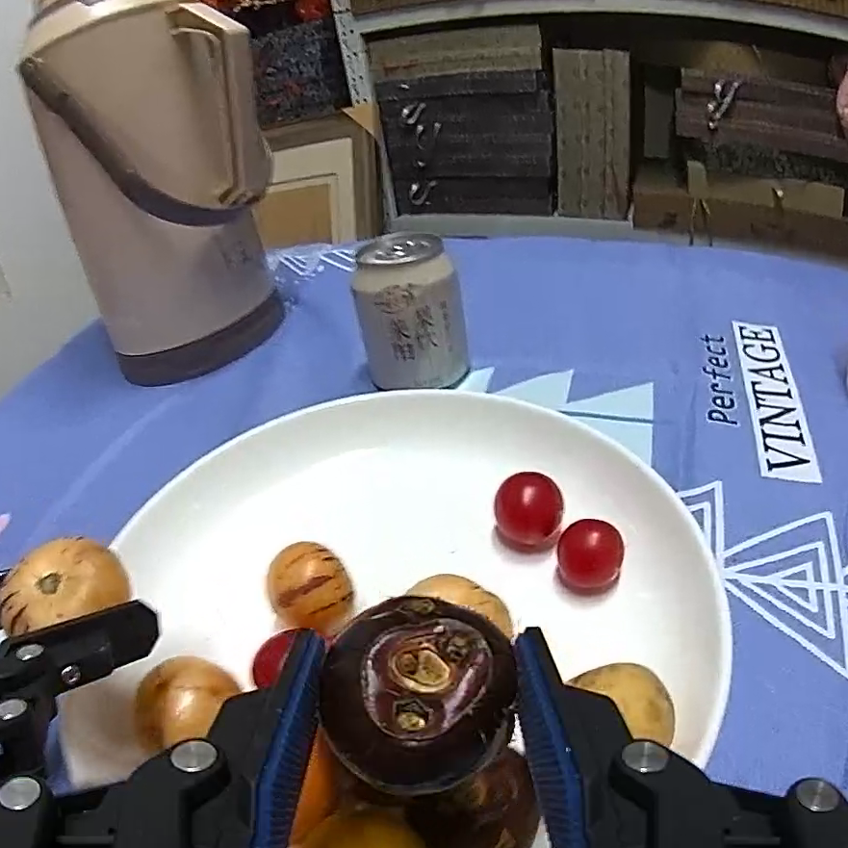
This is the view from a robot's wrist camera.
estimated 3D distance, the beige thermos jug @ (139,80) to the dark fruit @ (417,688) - 421 mm
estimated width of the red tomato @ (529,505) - 28 mm
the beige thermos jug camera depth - 297 mm
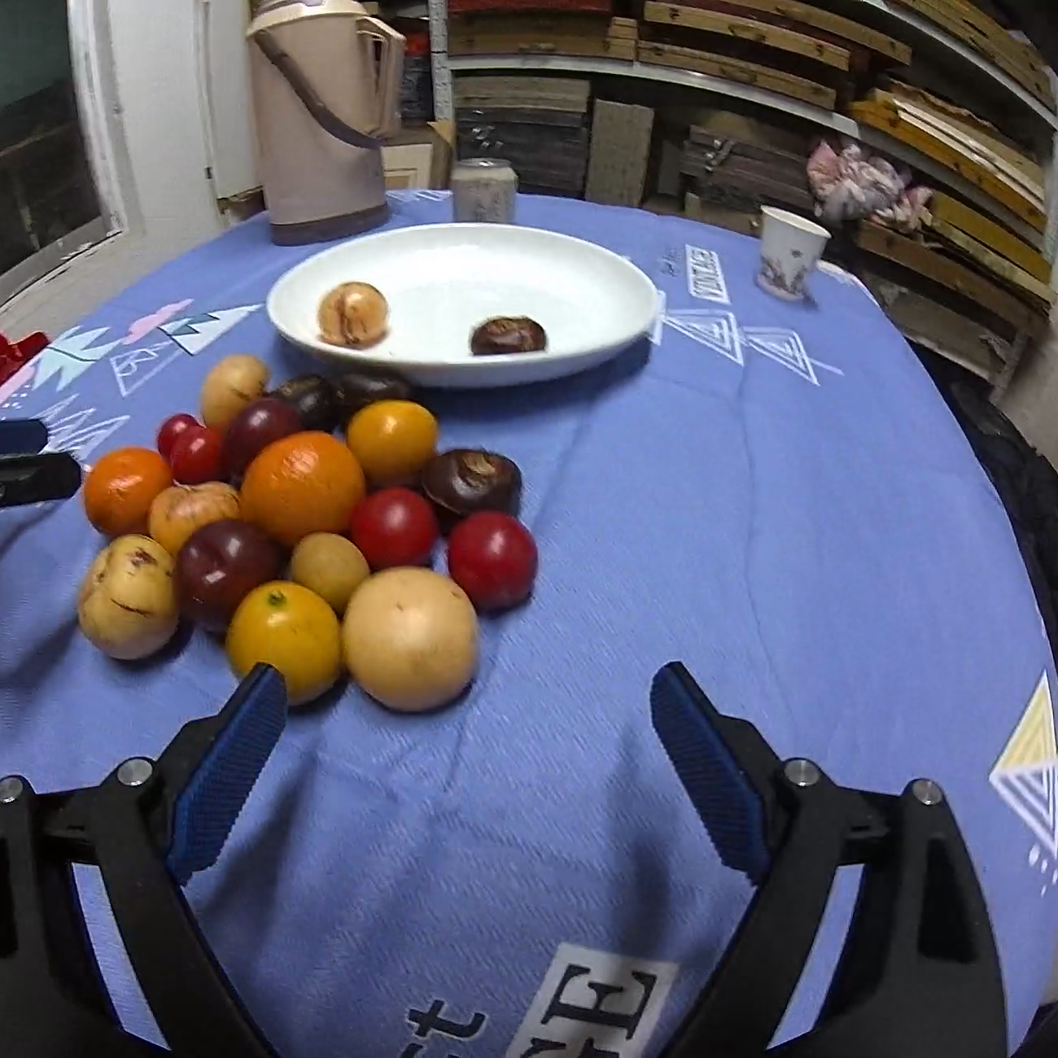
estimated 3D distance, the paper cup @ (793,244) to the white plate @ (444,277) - 332 mm
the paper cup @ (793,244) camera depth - 335 mm
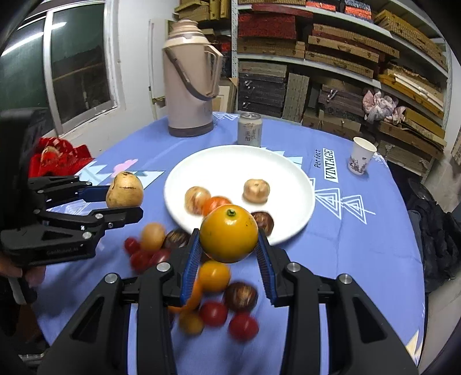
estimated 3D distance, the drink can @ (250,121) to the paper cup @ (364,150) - 297 mm
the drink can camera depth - 409 mm
